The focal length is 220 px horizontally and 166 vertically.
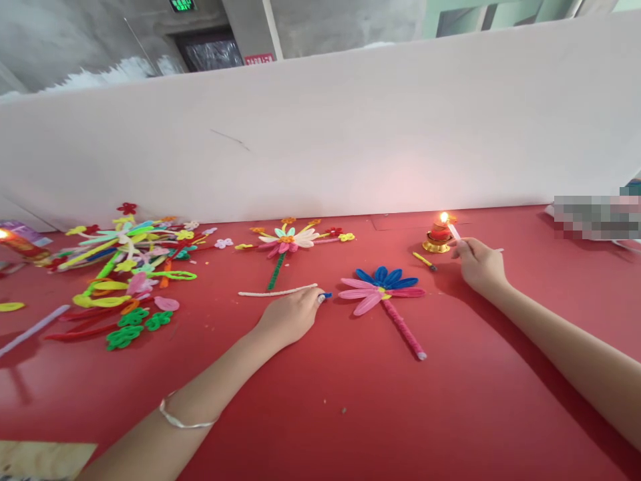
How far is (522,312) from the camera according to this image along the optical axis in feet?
0.862

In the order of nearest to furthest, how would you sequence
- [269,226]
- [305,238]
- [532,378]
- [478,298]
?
1. [532,378]
2. [478,298]
3. [305,238]
4. [269,226]

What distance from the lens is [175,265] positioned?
515 millimetres

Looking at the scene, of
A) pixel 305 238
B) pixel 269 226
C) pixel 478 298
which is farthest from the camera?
pixel 269 226

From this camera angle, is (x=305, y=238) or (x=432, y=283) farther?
(x=305, y=238)

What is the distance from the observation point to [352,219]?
59.1 cm

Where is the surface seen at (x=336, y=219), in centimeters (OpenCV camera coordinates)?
(4.5, -7.4, 59.1)

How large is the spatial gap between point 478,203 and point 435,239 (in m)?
0.286

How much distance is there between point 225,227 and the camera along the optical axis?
2.090 feet

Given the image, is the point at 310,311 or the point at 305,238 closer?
the point at 310,311

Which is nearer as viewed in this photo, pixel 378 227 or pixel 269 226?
pixel 378 227

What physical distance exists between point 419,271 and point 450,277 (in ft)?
0.168

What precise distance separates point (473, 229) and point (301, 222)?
421 millimetres

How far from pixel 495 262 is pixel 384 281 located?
0.554 ft

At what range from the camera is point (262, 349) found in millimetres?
273

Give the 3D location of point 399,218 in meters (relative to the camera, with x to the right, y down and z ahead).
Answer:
(0.208, -0.077, 0.559)

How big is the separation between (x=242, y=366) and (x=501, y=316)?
1.186ft

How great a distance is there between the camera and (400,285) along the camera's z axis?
357 mm

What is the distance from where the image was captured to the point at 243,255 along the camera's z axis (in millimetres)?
506

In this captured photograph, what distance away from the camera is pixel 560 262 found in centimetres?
36.9

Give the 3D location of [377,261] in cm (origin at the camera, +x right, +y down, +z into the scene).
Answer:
(11.6, 5.6, 43.0)

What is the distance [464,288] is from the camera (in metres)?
0.343

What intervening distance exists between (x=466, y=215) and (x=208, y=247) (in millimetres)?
664
